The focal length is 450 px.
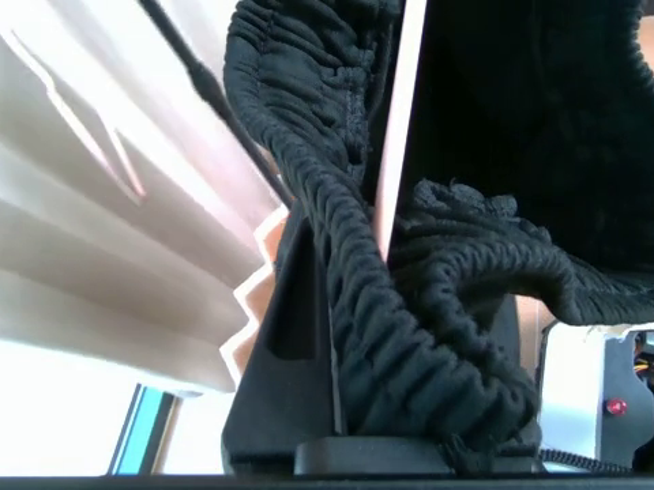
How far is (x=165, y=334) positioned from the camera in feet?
3.417

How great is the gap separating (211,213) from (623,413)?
93.4cm

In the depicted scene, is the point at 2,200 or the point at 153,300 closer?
the point at 2,200

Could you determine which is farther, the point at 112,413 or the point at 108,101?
the point at 112,413

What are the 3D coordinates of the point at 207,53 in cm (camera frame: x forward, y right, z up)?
(103.7, -28.2, 45.0)

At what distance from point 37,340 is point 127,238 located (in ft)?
0.953

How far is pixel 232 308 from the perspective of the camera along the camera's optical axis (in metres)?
1.247

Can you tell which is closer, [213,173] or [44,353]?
[44,353]

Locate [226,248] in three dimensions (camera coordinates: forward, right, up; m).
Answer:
(1.206, -0.274, -0.009)

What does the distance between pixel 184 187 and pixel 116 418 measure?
29.50 inches

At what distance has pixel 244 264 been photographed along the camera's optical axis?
1.315 m

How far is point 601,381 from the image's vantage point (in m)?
0.808

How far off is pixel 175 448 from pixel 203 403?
0.144m

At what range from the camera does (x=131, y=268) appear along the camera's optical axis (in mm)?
853

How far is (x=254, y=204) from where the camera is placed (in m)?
1.366

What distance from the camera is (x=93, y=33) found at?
0.767m

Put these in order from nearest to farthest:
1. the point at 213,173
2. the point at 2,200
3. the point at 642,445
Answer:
the point at 2,200
the point at 642,445
the point at 213,173

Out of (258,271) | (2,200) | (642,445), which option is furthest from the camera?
(258,271)

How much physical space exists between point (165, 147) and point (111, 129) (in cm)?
21.9

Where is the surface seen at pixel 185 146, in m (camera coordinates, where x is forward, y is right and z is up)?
(1.060, -0.340, 0.237)

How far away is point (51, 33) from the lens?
0.678m

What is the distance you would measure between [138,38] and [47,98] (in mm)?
240

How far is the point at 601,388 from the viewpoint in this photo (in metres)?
0.805
